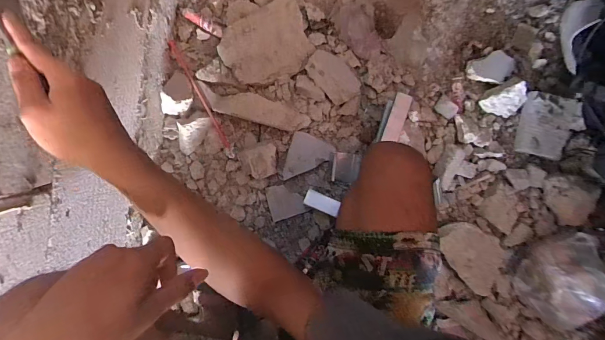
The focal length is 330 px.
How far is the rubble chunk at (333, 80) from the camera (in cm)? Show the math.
Edge pixels: (313, 52), (354, 97)
Physical span ~ 13.2 cm
Apparent span = sqrt((354 - 313)**2 + (97 - 52)**2) = 61 px
Depth = focal length * physical span / apparent span = 330 * 13.2 / 61 = 71.4 cm
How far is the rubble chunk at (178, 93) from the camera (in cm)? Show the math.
Edge pixels: (176, 70), (176, 115)
Physical span ~ 9.6 cm
Apparent span = 115 - 70 = 45 px
Depth = focal length * physical span / apparent span = 330 * 9.6 / 45 = 70.4 cm
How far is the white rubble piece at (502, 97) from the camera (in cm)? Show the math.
Edge pixels: (478, 104), (526, 84)
Physical span ~ 12.2 cm
Apparent span = sqrt((526 - 478)**2 + (104 - 84)**2) = 52 px
Depth = focal length * physical span / apparent span = 330 * 12.2 / 52 = 77.4 cm
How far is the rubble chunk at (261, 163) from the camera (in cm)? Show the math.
Edge pixels: (261, 143), (261, 179)
Physical span ~ 8.1 cm
Apparent span = 179 - 143 = 36 px
Depth = focal length * physical span / apparent span = 330 * 8.1 / 36 = 74.2 cm
